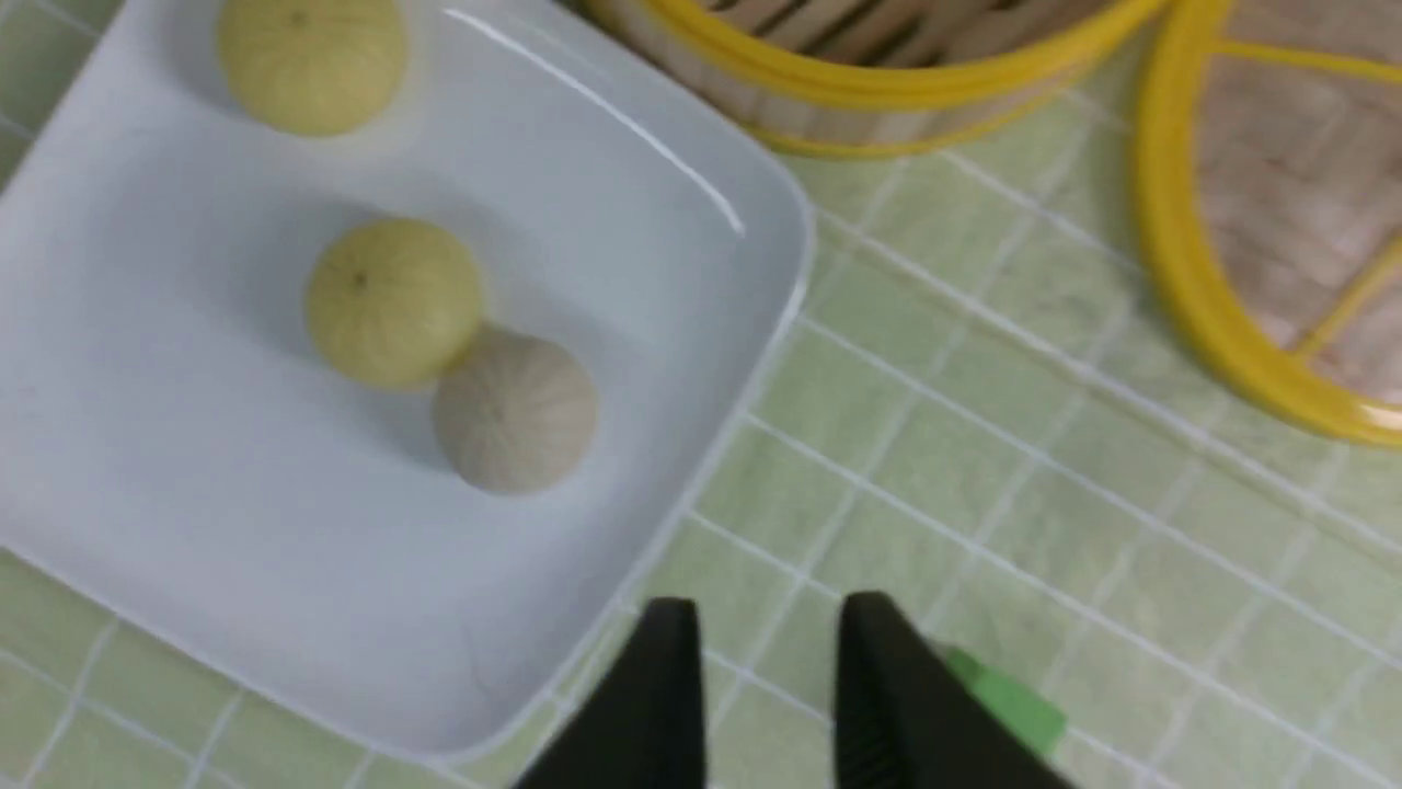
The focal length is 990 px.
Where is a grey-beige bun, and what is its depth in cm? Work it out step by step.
Location: (515, 412)
Edges: (436, 389), (592, 441)
Size in the image = √((592 − 436)² + (441 − 389)²) = 164 px
True size ≈ 5.3 cm
Distance = focal length × true size ÷ size in the image = 990 × 5.3 ÷ 164 = 32.0 cm
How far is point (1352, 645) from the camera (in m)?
0.352
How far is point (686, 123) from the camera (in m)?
0.335
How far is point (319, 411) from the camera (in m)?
0.347
